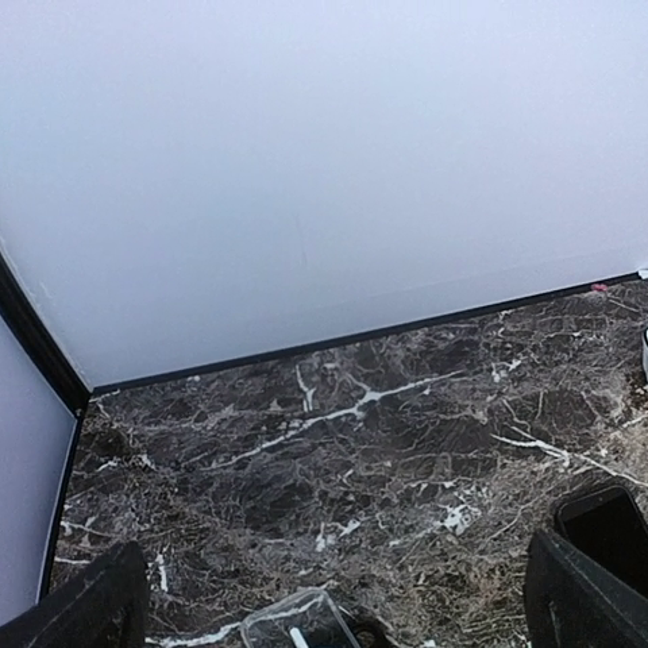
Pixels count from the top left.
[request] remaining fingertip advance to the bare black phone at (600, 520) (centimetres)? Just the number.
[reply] 16.4
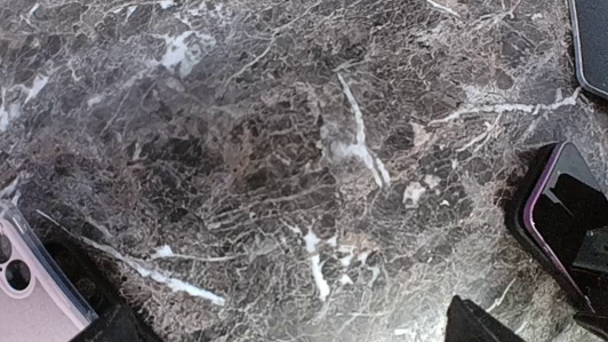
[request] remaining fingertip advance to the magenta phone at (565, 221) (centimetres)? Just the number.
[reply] 10.1
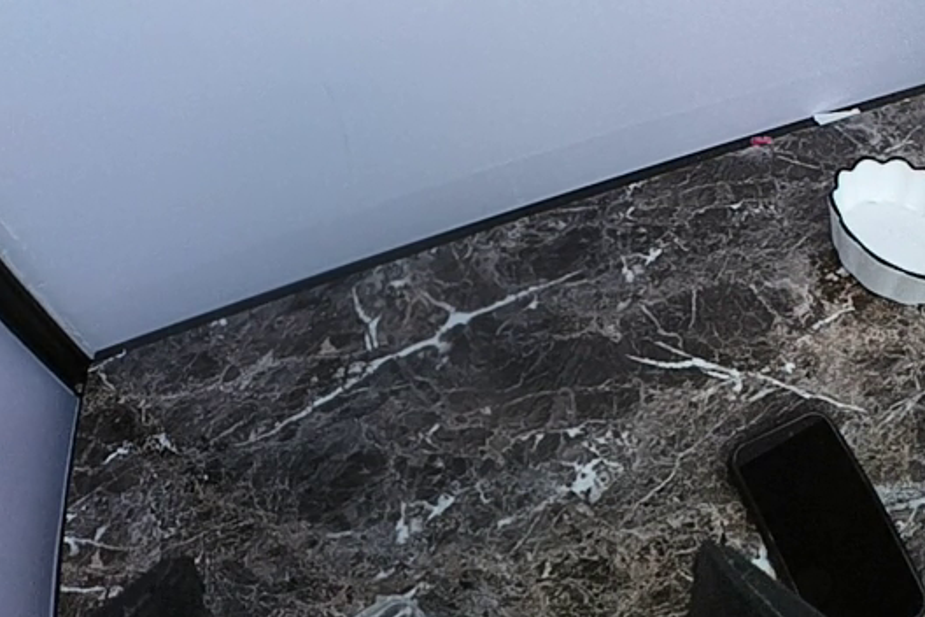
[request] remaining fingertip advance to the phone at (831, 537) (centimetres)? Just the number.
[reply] 12.1
